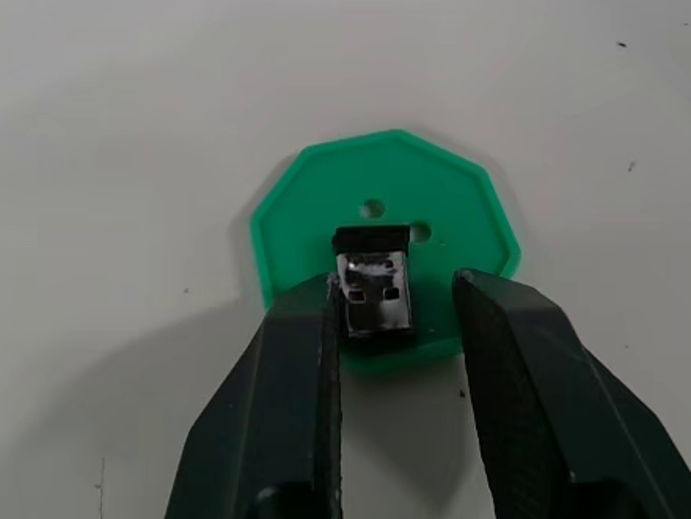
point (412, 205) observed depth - 11.7 cm.
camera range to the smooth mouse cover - Smooth mouse cover not found.
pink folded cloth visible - No.
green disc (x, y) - (457, 200)
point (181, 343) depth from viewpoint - 10.9 cm.
